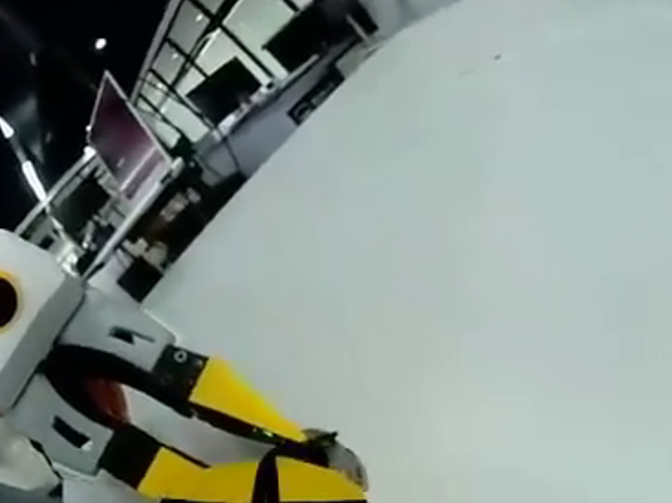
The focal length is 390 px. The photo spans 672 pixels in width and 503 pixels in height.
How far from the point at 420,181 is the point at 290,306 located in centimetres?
12.7

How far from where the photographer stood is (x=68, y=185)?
4225mm

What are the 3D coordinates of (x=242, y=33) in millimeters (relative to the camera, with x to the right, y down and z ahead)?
(-856, -2256, 3440)

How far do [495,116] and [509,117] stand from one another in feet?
0.06

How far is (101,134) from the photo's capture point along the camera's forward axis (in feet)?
2.48

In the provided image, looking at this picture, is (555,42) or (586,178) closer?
(586,178)

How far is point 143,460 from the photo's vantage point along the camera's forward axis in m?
0.12

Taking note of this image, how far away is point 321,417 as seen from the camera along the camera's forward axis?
164 millimetres

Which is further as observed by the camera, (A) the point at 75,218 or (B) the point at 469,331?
(A) the point at 75,218

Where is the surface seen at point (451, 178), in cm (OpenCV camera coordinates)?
(7.8, -4.9, 24.9)

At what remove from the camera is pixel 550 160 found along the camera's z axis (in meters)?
0.19

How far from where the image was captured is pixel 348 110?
1.934ft

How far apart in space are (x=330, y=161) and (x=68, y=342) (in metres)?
0.36

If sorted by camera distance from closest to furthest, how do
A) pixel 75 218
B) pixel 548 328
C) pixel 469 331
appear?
pixel 548 328
pixel 469 331
pixel 75 218

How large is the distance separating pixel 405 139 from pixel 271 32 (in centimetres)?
360.6

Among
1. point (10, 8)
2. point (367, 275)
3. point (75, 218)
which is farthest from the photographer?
point (75, 218)

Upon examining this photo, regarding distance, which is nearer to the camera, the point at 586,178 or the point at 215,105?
the point at 586,178

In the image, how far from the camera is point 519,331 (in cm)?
13.5

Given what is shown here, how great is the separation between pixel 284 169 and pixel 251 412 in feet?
1.58

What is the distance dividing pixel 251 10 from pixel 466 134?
146.59 inches

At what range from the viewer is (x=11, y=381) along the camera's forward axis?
112mm

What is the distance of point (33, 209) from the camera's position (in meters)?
3.98

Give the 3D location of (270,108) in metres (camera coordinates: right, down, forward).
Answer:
(-0.343, -0.800, 2.032)
